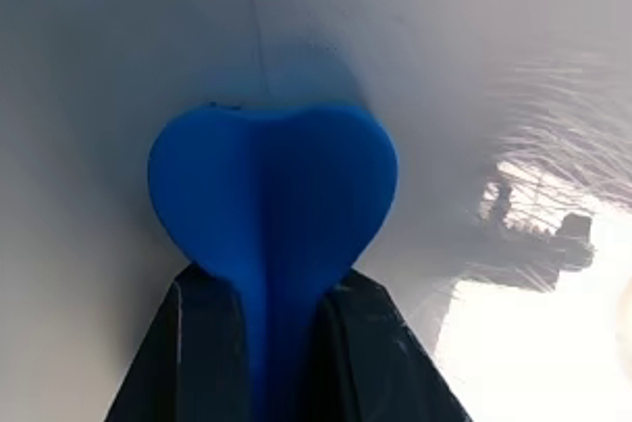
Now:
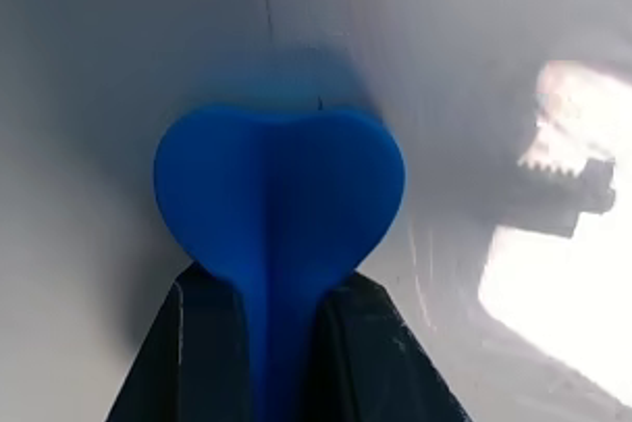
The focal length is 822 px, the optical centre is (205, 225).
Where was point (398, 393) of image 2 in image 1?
on the gripper
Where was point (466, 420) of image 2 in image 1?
on the gripper
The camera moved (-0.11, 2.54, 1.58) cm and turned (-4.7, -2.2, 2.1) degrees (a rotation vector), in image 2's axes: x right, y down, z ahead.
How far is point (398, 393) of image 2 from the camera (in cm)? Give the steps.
Same point in image 1: it moves with the camera, so can't triangulate
Depth by eye ≈ 9.1 cm
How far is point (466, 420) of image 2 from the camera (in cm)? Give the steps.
Same point in image 1: it moves with the camera, so can't triangulate
Depth by eye ≈ 8.9 cm
